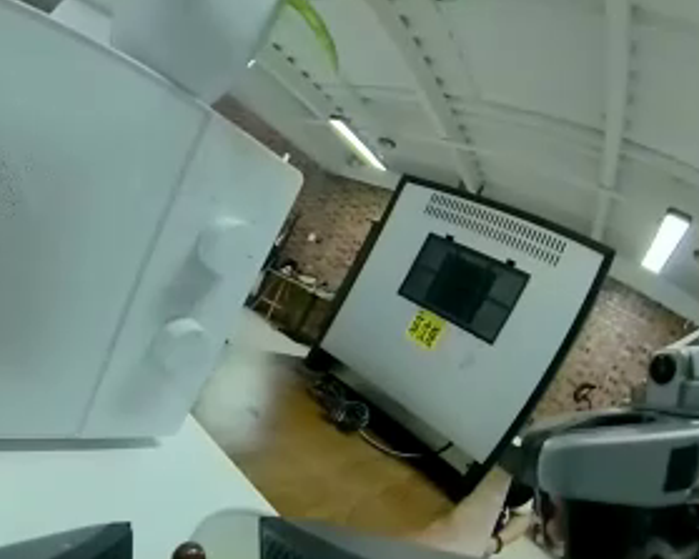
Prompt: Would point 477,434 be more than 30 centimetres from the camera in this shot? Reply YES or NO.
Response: YES.

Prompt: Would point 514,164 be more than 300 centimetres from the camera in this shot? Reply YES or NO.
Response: YES.

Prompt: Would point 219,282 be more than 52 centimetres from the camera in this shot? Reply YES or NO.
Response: NO.

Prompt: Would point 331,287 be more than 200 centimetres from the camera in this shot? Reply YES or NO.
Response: YES.

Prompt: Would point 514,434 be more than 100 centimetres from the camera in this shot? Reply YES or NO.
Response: NO.

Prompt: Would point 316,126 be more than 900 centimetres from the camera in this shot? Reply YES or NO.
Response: NO.

